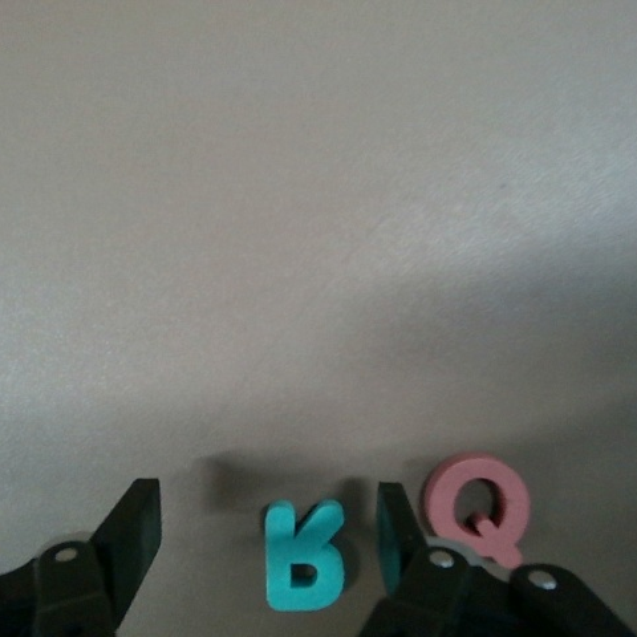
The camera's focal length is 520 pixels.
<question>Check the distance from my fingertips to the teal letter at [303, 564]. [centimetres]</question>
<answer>The straight-line distance between the gripper tips and the teal letter at [303, 564] is 2.1 cm.</answer>
